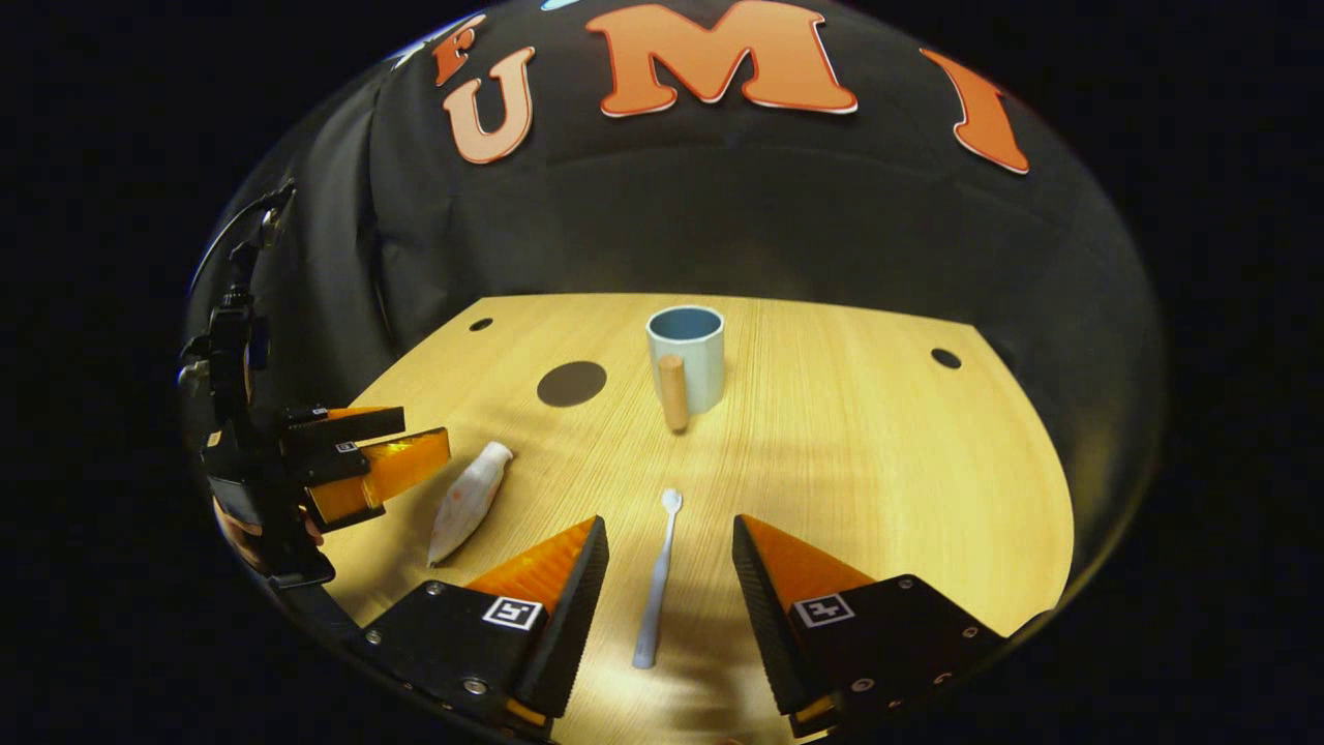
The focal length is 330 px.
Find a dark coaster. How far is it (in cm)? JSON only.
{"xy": [572, 384], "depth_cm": 36.1}
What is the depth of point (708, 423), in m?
0.297
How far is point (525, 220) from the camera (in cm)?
55.6
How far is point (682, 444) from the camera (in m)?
0.280
